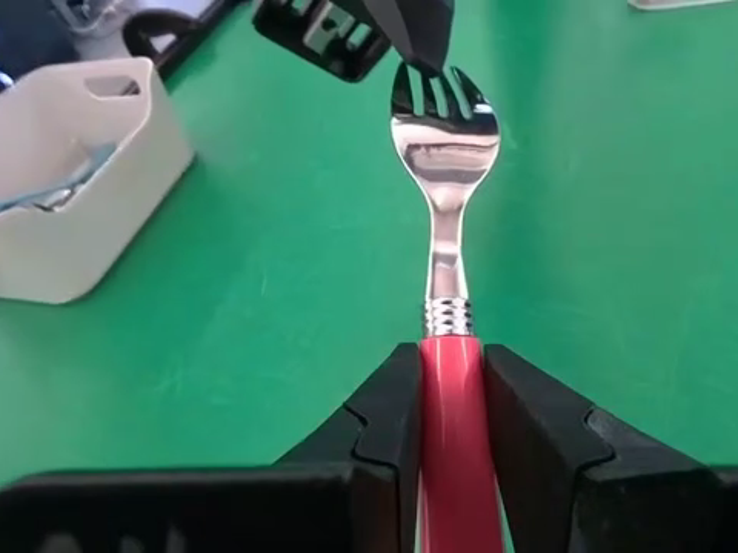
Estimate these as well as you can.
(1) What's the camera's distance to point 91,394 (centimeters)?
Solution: 30.9 cm
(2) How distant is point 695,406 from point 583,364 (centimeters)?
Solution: 5.0 cm
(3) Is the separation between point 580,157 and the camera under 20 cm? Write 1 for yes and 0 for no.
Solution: 0
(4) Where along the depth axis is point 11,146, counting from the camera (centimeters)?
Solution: 43.9 cm
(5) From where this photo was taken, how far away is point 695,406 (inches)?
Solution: 8.2 in
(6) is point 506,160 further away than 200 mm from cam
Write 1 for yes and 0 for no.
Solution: 1
